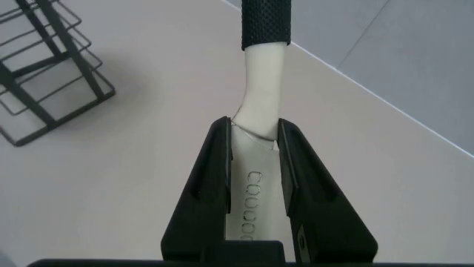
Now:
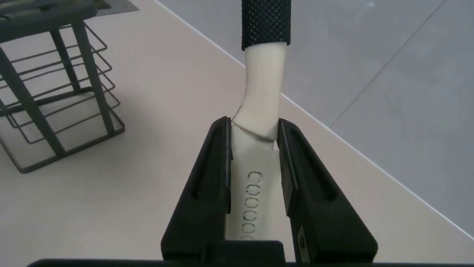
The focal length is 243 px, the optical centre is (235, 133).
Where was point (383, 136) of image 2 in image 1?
[398, 71]
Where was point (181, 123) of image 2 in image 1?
[176, 80]
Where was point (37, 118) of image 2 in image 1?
[14, 88]
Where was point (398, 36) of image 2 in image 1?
out of view
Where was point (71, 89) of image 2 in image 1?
[53, 55]
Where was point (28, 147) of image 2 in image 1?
[14, 119]
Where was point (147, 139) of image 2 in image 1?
[141, 100]
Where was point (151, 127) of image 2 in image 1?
[143, 87]
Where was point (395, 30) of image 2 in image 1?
out of view
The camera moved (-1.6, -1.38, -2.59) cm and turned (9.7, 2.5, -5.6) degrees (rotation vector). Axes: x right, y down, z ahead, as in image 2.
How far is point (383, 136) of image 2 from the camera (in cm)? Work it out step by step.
Match in image 1: (398, 71)
Lens distortion: small
Corrected for the turn = (398, 71) rotated by (-9.7, -2.5, 5.6) degrees = (383, 129)
Disparity in y = 129 - 136 = -7 px, too small to triangulate
Depth: about 48.2 cm
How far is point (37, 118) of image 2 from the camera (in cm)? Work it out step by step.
Match in image 1: (14, 88)
Lens distortion: small
Corrected for the turn = (14, 88) rotated by (-9.7, -2.5, 5.6) degrees = (3, 107)
Disparity in x = 3 - 37 = -34 px
Pixels from centre = 3 - 235 = -232 px
Depth = (focal length * move right - pixels from centre * move ahead) / disparity = (243 * (-1.6) - (-232) * (-2.59)) / (-34) = (-388.8 - 600.88) / (-34) = -989.68 / (-34) = 29.1 cm
